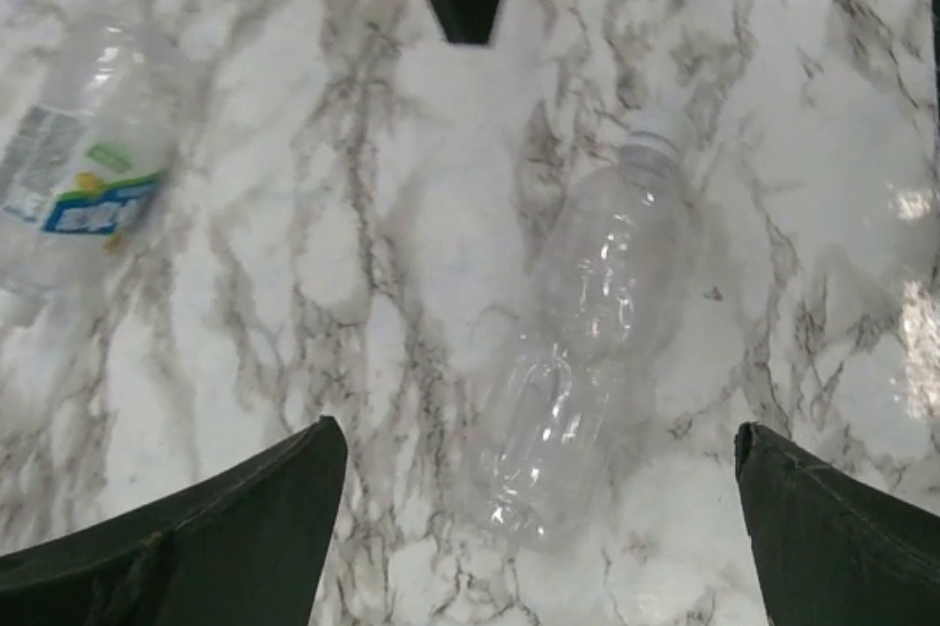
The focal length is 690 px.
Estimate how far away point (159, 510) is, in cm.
9.7
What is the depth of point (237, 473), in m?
0.12
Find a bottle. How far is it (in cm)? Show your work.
Location: (612, 265)
Edge pixels: (506, 538), (678, 115)
Size in pixels = sqrt((678 - 506)^2 + (538 - 115)^2) = 457 px
Real size ≈ 24.2 cm
Distance = focal length * real size / size in pixels = 690 * 24.2 / 457 = 36.5 cm
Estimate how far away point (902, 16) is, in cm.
35.4
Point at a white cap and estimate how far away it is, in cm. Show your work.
Location: (663, 129)
Edge pixels: (631, 118), (696, 142)
Size in pixels = sqrt((696 - 631)^2 + (142 - 118)^2) = 69 px
Real size ≈ 3.9 cm
Distance = focal length * real size / size in pixels = 690 * 3.9 / 69 = 39.0 cm
